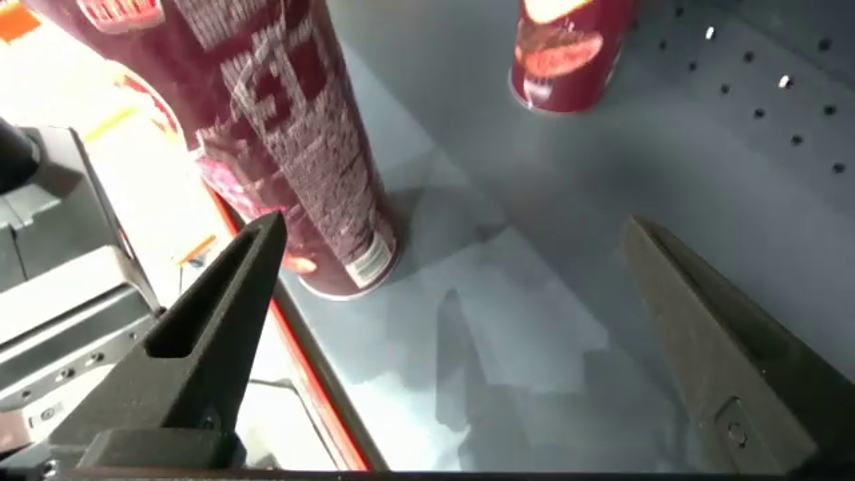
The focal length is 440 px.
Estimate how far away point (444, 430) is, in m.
0.227
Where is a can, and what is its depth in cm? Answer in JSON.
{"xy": [571, 31], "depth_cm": 23.2}
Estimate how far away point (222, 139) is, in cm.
12.7
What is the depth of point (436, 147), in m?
0.299
